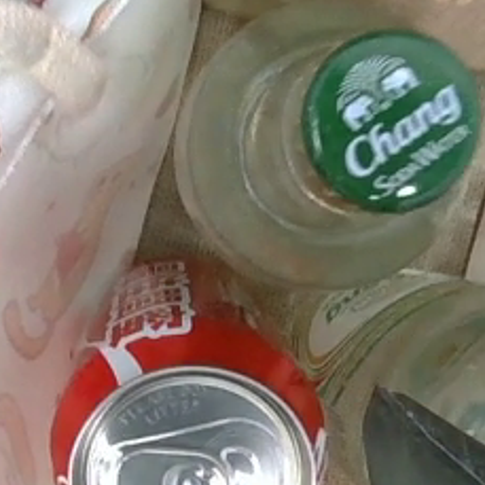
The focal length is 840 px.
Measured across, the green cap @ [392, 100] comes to 2.6 centimetres.
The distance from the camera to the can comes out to 17.9 centimetres.
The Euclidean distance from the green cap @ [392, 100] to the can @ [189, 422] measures 8.5 centimetres.
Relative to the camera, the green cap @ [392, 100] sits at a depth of 12.0 centimetres.
